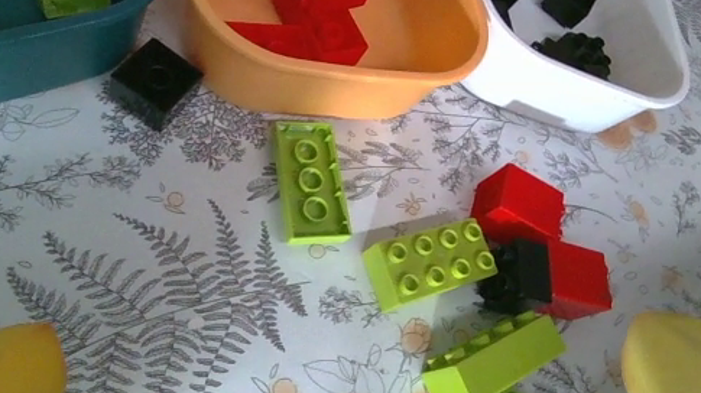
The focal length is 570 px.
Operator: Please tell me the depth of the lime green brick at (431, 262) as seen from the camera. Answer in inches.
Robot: 11.0 in
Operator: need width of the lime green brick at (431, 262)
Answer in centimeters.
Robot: 3.0 cm
